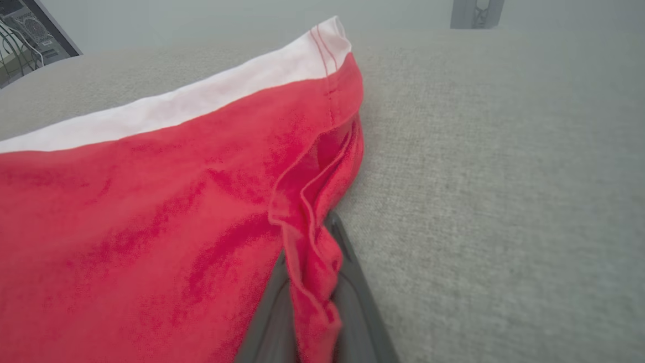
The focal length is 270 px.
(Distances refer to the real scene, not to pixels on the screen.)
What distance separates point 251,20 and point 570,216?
0.613m

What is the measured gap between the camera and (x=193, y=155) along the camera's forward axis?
12.5 centimetres

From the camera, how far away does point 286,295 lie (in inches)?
2.67

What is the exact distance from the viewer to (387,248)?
9.2cm

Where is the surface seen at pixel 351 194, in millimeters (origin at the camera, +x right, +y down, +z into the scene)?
(11, 5, 109)

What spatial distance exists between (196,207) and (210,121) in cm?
5.1

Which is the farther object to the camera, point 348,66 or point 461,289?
point 348,66

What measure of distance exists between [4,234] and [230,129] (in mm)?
106

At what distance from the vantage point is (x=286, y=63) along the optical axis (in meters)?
0.136

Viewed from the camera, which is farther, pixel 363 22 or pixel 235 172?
pixel 363 22

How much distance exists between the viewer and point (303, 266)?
0.079 meters

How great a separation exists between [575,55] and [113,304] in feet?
0.805

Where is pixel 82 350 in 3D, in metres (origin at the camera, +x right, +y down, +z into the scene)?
(-0.072, 0.051, 0.074)

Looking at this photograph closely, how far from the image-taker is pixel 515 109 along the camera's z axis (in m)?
0.128

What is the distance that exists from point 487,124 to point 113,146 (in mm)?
179

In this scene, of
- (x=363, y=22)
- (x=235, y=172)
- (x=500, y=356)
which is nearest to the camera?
(x=500, y=356)

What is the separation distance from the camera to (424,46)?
189 mm

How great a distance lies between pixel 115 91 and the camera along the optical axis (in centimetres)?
22.7

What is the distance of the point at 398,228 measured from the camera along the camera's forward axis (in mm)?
96

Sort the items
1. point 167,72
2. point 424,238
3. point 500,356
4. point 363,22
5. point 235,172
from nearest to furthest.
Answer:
1. point 500,356
2. point 424,238
3. point 235,172
4. point 167,72
5. point 363,22

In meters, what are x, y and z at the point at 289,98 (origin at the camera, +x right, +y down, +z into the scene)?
(-0.016, -0.038, 0.127)

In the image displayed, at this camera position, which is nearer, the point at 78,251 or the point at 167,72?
the point at 78,251

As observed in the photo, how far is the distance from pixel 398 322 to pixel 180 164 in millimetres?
109
